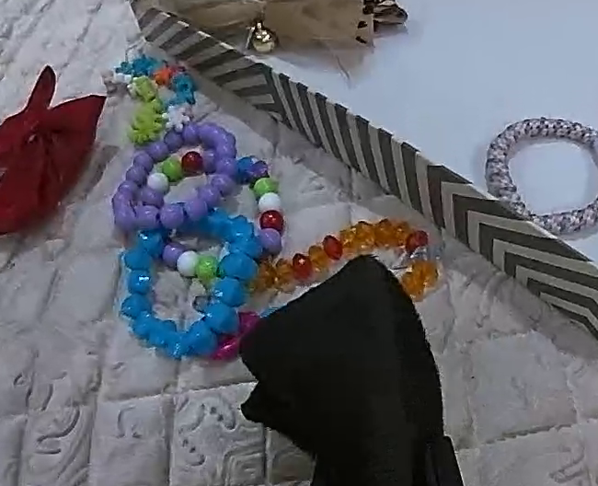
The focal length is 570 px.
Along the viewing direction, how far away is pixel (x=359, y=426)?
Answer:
I'd say 10.7 centimeters.
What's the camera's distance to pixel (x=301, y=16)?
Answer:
26.9 centimeters.
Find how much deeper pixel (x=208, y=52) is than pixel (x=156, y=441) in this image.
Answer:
About 8.7 centimeters further away.
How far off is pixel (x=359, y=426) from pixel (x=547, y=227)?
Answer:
roughly 12.1 centimeters
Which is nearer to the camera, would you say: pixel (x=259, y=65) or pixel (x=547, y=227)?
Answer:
Pixel (x=547, y=227), it seems.
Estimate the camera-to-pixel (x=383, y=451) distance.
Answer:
About 9.9 centimeters.
